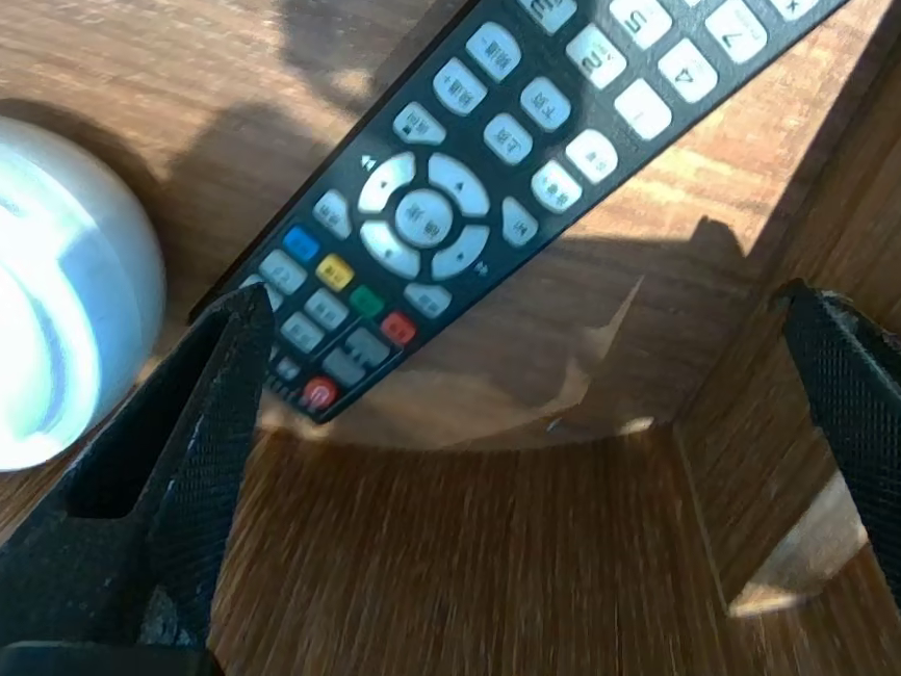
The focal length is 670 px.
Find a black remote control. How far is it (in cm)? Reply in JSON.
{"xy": [550, 105], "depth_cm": 13.1}
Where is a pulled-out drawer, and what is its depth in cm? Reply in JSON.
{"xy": [881, 166], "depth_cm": 12.9}
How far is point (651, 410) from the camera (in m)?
0.187
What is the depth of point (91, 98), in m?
0.167
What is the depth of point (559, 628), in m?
0.150
